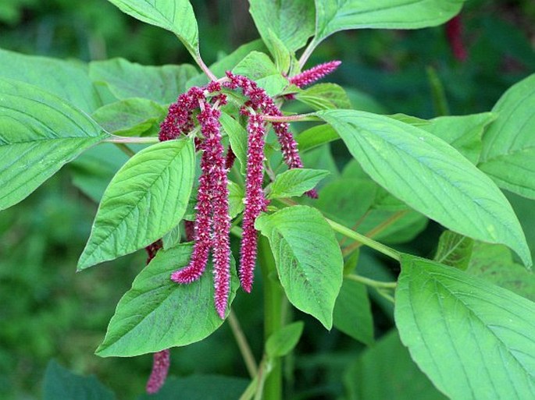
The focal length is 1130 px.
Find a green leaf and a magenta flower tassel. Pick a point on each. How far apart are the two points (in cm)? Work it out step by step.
Green leaf: at (429, 177), depth ≈ 68.6 cm
Magenta flower tassel: at (218, 205), depth ≈ 71.6 cm
Offset across the image ≈ 13.1 cm
Depth offset = 71.6 - 68.6 = 3.0 cm
Straight-line distance = sqrt(offset across the image^2 + depth offset^2) = sqrt(13.1^2 + 3.0^2) = 13.4 cm
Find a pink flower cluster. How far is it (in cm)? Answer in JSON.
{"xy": [218, 171], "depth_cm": 71.4}
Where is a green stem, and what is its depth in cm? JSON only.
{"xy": [365, 240], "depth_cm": 77.8}
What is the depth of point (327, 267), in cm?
71.8
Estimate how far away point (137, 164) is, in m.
0.710
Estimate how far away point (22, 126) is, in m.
0.745
